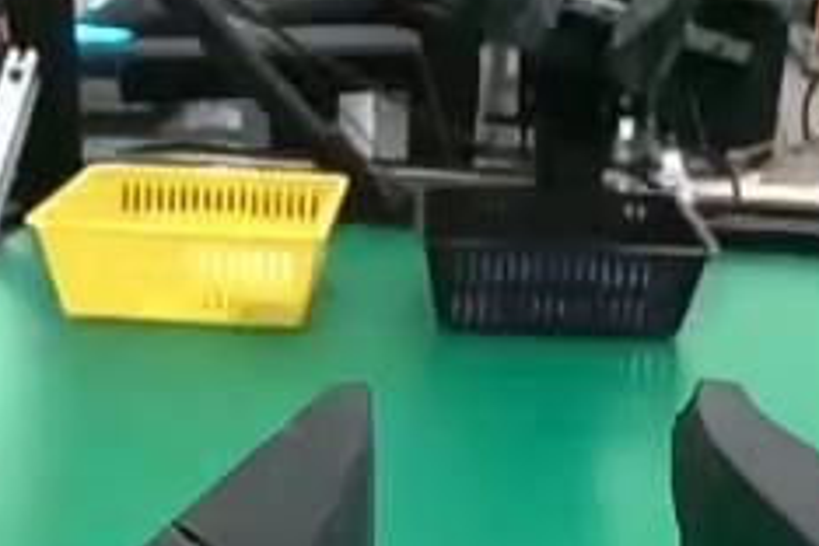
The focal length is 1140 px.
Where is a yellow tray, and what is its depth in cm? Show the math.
Pixel: (180, 243)
Edges: (39, 236), (322, 251)
Apparent size = √((322 − 39)² + (251 − 236)²) = 283 px
True size ≈ 16.3 cm
Distance from the camera = focal length × true size ÷ apparent size = 1140 × 16.3 ÷ 283 = 65.7 cm
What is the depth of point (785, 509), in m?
0.080
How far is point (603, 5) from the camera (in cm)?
58.0
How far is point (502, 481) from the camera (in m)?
0.535
